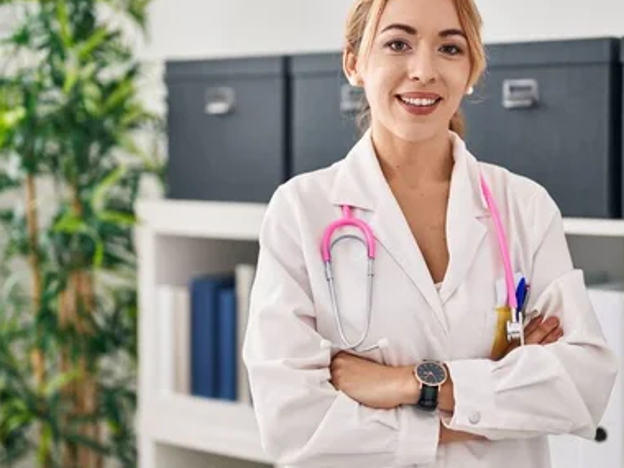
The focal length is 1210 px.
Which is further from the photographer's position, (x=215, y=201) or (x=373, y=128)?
(x=215, y=201)

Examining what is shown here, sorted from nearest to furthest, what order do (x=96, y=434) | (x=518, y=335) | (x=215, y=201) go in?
(x=518, y=335), (x=215, y=201), (x=96, y=434)

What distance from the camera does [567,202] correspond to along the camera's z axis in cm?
217

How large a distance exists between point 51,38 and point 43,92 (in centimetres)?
17

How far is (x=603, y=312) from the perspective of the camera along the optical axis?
214cm

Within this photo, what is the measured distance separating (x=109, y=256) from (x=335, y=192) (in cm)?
132

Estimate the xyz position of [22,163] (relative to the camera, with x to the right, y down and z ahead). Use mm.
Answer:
(-675, -164, 2820)

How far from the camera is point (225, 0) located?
309cm

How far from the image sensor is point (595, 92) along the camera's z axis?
2.12 m

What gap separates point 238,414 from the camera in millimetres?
2606

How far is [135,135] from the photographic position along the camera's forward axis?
3346mm

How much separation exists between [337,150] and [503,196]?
732 millimetres

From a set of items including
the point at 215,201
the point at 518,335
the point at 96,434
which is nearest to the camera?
the point at 518,335

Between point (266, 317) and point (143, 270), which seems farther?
point (143, 270)

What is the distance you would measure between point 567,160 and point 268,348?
0.77 m

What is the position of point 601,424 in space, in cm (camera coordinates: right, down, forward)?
(52, 34, 216)

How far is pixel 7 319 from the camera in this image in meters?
3.10

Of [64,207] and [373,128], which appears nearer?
[373,128]

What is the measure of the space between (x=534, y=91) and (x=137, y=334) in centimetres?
133

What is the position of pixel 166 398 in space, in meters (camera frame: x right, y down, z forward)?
(-0.33, 0.37, 2.72)

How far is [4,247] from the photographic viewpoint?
10.3ft

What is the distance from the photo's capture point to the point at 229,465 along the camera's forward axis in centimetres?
294

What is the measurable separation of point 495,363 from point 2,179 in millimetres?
1581
